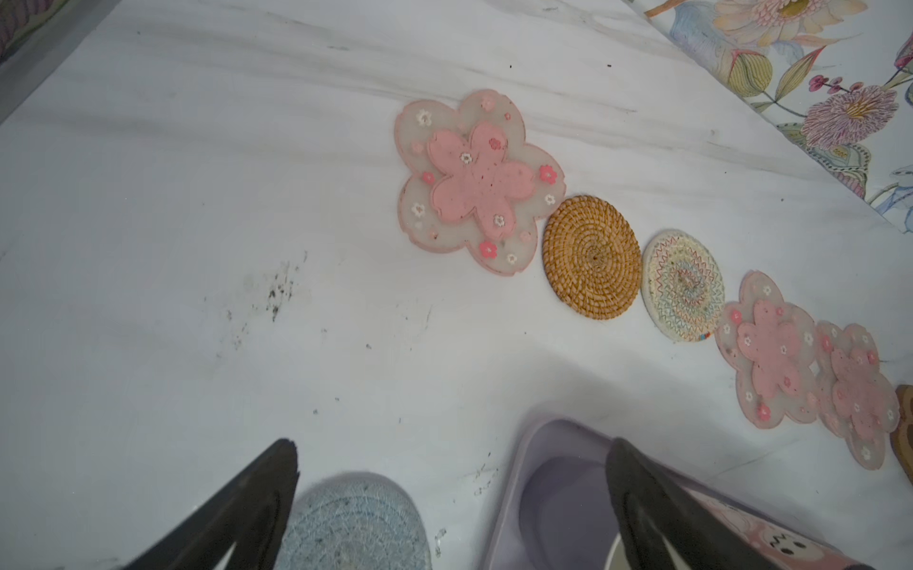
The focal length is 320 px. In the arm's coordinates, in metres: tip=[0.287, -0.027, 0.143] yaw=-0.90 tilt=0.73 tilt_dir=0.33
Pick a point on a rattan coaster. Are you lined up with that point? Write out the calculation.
Rattan coaster: pixel (591, 252)
Where the gripper would land if it went straight down: (391, 399)
Offset right in the image ≈ 0.177 m
Offset up in the image ≈ 0.112 m
Image right, in the arm's axes = (cos(yaw), sin(yaw)) = (cos(-0.90), sin(-0.90)) = (0.622, -0.783)
Image up, in the arm's axes = (-sin(yaw), cos(yaw)) = (0.783, 0.622)
Move = offset right × image right + offset up × image up = 0.177 × (0.622, -0.783) + 0.112 × (0.783, 0.622) = (0.198, -0.069) m
Target = tip + move = (0.287, -0.027) + (0.198, -0.069) = (0.485, -0.096) m
Length of the move = √(0.198² + (-0.069)²) = 0.210 m
Lined up (within 0.02 m)? 0.210 ≥ 0.02, so no
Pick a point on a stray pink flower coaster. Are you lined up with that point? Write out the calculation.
Stray pink flower coaster: pixel (486, 183)
Where the gripper would land if it went straight down: (391, 399)
Offset right in the image ≈ 0.075 m
Offset up in the image ≈ 0.162 m
Image right, in the arm's axes = (cos(yaw), sin(yaw)) = (cos(-0.90), sin(-0.90)) = (0.622, -0.783)
Image up, in the arm's axes = (-sin(yaw), cos(yaw)) = (0.783, 0.622)
Move = offset right × image right + offset up × image up = 0.075 × (0.622, -0.783) + 0.162 × (0.783, 0.622) = (0.173, 0.042) m
Target = tip + move = (0.287, -0.027) + (0.173, 0.042) = (0.460, 0.015) m
Length of the move = √(0.173² + 0.042²) = 0.178 m
Lined up (within 0.02 m)? 0.178 ≥ 0.02, so no
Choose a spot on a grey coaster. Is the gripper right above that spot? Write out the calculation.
Grey coaster: pixel (353, 527)
Where the gripper would land if it went straight down: (391, 399)
Offset right in the image ≈ -0.022 m
Offset up in the image ≈ -0.071 m
Image right, in the arm's axes = (cos(yaw), sin(yaw)) = (cos(-0.90), sin(-0.90)) = (0.622, -0.783)
Image up, in the arm's axes = (-sin(yaw), cos(yaw)) = (0.783, 0.622)
Move = offset right × image right + offset up × image up = -0.022 × (0.622, -0.783) + (-0.071) × (0.783, 0.622) = (-0.069, -0.027) m
Target = tip + move = (0.287, -0.027) + (-0.069, -0.027) = (0.218, -0.054) m
Length of the move = √((-0.069)² + (-0.027)²) = 0.074 m
Lined up (within 0.02 m)? 0.074 ≥ 0.02, so no
